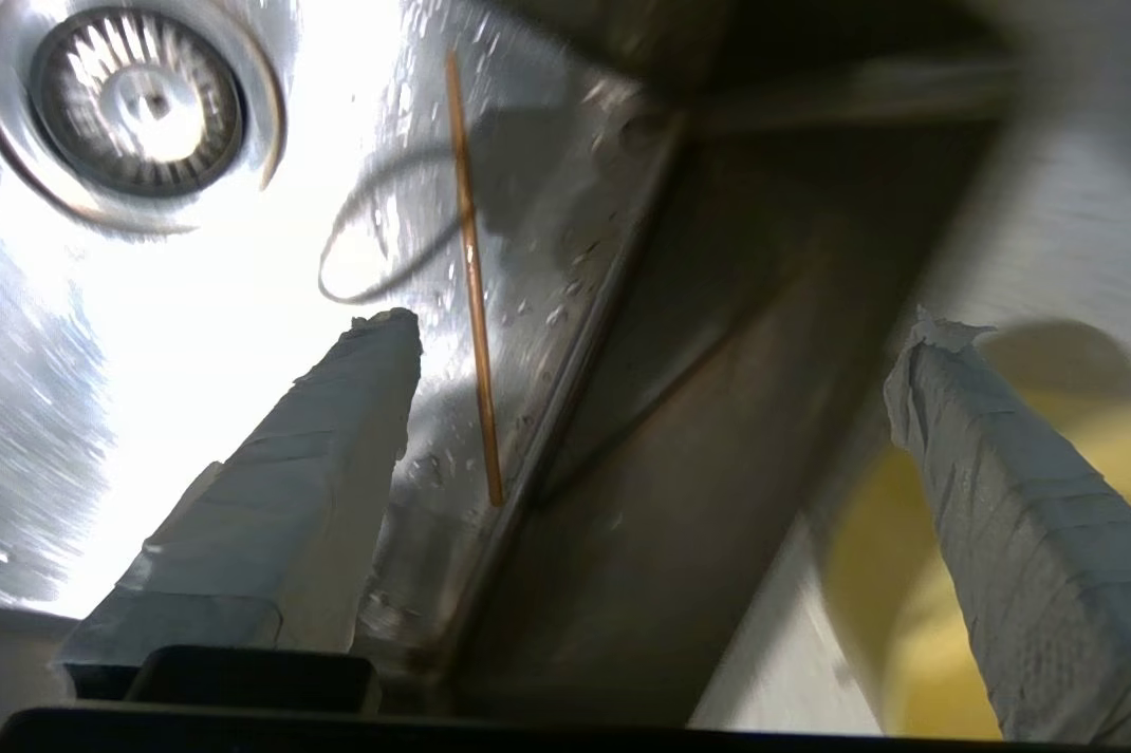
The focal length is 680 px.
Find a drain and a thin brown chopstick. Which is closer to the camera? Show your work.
Drain: at (133, 93), depth ≈ 29.9 cm
Thin brown chopstick: at (452, 67), depth ≈ 33.2 cm
Compare the depths: 29.9 < 33.2
Closer to the camera: drain
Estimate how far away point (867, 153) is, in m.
0.235
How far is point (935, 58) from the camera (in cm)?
21.1
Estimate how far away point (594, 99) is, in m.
0.356
